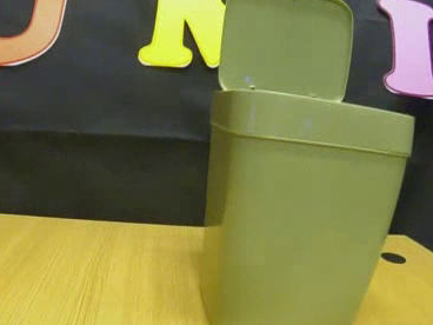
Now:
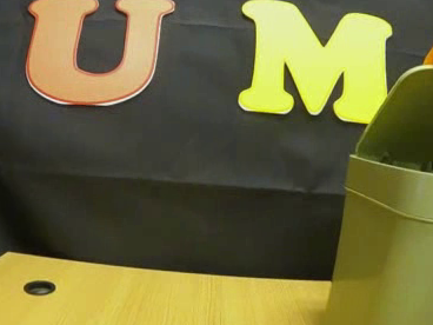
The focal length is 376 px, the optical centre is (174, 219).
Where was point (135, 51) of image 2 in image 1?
[43, 15]
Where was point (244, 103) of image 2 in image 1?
[143, 58]
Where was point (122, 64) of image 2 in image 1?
[30, 27]
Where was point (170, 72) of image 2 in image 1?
[75, 33]
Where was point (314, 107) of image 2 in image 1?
[213, 60]
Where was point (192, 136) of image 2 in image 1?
[92, 91]
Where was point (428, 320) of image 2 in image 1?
[283, 247]
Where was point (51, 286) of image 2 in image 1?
out of view
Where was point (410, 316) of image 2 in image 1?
[259, 240]
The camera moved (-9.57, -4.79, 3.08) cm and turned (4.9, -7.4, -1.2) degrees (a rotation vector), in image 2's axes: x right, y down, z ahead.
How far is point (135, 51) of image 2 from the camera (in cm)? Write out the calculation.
Same point in image 1: (43, 15)
Lens distortion: too large to triangulate
Depth ≈ 64.2 cm
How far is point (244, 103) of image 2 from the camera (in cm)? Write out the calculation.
Same point in image 1: (143, 58)
Lens distortion: too large to triangulate
Depth ≈ 66.8 cm
